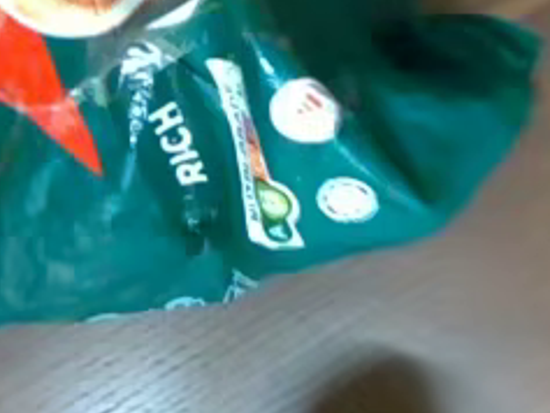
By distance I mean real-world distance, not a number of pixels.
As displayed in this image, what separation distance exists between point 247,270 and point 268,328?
80 mm

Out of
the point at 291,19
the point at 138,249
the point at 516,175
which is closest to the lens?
the point at 291,19

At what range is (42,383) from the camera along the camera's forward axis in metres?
0.283

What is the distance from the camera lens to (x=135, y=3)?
0.164 m

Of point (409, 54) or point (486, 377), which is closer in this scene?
point (409, 54)

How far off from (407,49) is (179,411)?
0.164 meters

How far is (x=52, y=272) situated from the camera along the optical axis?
7.89 inches

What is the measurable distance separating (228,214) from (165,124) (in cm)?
2.9

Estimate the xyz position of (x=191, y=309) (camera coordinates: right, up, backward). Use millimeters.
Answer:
(-28, -36, -276)

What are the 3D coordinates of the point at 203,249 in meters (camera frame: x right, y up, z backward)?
(-0.018, -0.011, -0.206)

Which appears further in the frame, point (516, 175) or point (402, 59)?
point (516, 175)

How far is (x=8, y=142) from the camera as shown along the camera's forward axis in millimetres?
193

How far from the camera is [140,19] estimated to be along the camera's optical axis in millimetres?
165

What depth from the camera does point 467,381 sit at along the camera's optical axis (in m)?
0.281

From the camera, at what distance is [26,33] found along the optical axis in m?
0.178

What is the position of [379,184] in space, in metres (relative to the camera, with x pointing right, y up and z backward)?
(0.023, 0.005, -0.164)

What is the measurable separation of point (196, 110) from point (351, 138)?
3.9 cm

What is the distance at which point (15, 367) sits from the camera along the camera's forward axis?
0.925 feet

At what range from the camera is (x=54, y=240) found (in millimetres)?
197

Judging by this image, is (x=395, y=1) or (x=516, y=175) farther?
(x=516, y=175)

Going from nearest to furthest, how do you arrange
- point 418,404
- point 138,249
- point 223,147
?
point 223,147 < point 138,249 < point 418,404

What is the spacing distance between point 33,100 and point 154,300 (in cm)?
6.4

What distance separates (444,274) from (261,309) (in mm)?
67
